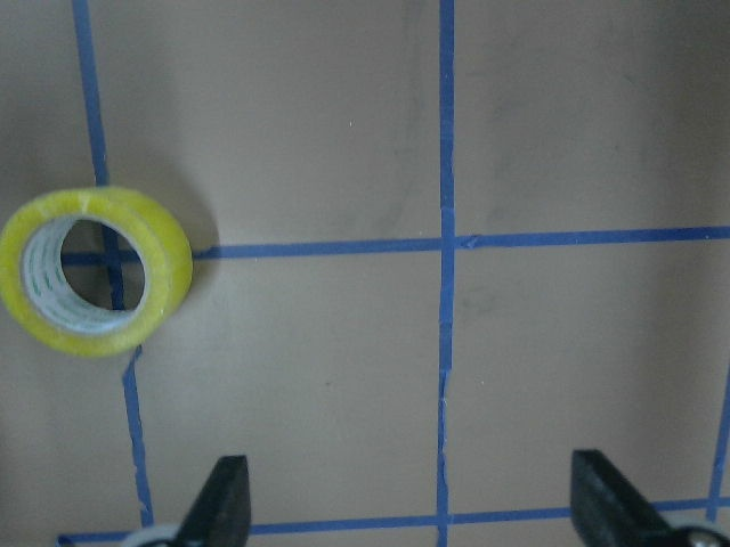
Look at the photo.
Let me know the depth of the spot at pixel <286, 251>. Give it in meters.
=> 0.386 m
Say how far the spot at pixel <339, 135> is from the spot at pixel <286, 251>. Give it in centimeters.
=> 9.1 cm
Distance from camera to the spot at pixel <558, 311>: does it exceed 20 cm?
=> yes
